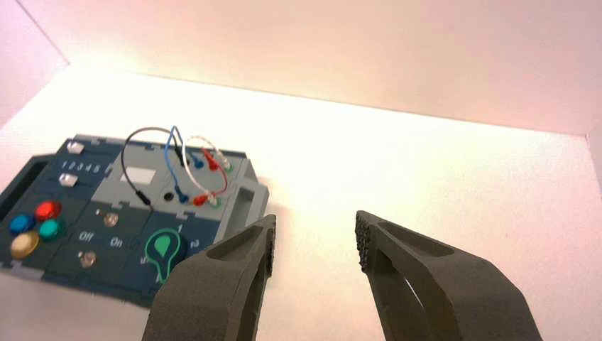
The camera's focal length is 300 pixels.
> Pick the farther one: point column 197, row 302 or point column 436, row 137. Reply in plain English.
That's point column 436, row 137.
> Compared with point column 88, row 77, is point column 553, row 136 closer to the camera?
yes
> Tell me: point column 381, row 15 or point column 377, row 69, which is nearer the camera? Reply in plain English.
Point column 381, row 15, it seems.
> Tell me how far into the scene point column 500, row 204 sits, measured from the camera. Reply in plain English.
Point column 500, row 204 sits about 457 millimeters away.
